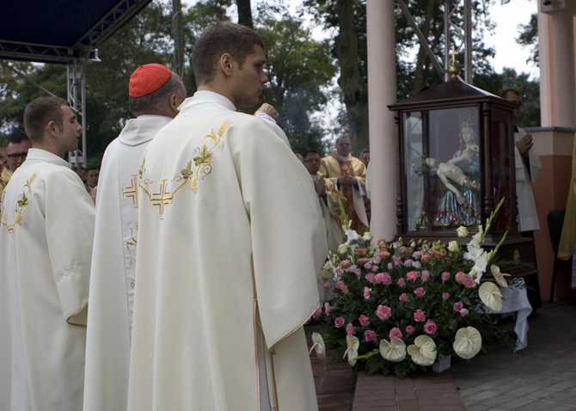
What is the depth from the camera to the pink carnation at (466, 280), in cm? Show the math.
Edge pixels: (455, 275), (475, 285)
Actual size parallel to the image plane ≈ 14.3 cm
Apparent size = √((475 − 455)² + (285 − 275)²) = 22 px
Focal length ≈ 820 px
Distance = focal length × actual size / apparent size = 820 × 14.3 / 22 = 533.0 cm
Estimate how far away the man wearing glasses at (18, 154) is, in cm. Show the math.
Edge pixels: (25, 134), (9, 170)
Actual size parallel to the image plane ≈ 31.3 cm
Apparent size = √((25 − 9)² + (170 − 134)²) = 39 px
Distance = focal length × actual size / apparent size = 820 × 31.3 / 39 = 658.1 cm
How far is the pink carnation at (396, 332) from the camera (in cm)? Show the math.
Edge pixels: (388, 334), (403, 334)
Actual size parallel to the image plane ≈ 9.5 cm
Apparent size = 403 − 388 = 15 px
Distance = focal length × actual size / apparent size = 820 × 9.5 / 15 = 519.3 cm
